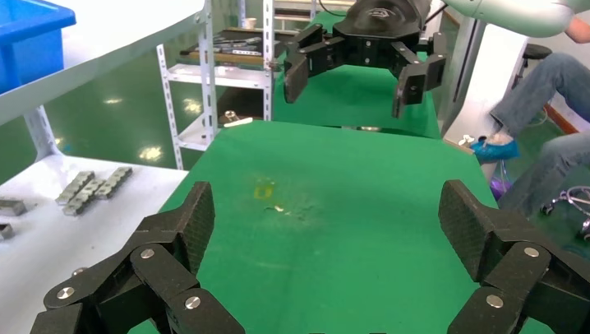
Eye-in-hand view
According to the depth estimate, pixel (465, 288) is 45.7 centimetres from the camera.
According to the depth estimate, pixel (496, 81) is 139.2 centimetres from the camera.
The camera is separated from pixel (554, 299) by 9.7 centimetres.
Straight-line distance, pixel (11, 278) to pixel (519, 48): 161.1 centimetres.
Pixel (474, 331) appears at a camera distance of 7.6 centimetres.
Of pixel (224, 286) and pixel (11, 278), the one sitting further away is pixel (11, 278).
